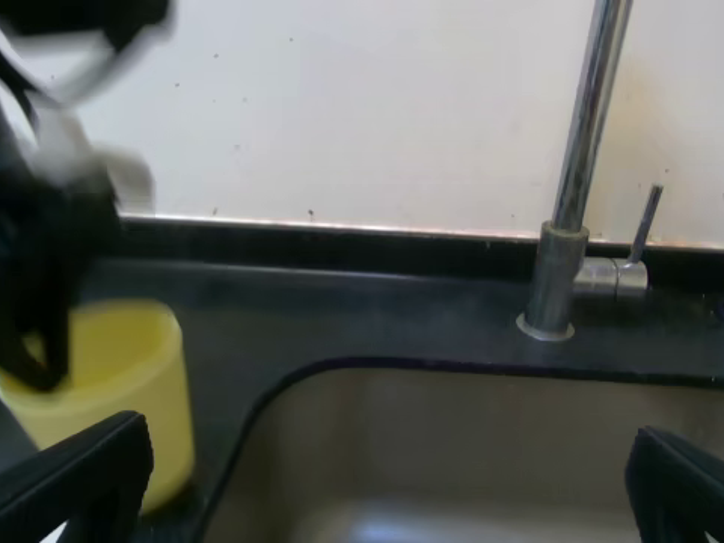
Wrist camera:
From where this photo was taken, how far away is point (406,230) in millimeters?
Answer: about 484 mm
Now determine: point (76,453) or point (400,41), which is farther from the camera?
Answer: point (400,41)
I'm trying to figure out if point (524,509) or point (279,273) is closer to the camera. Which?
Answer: point (524,509)
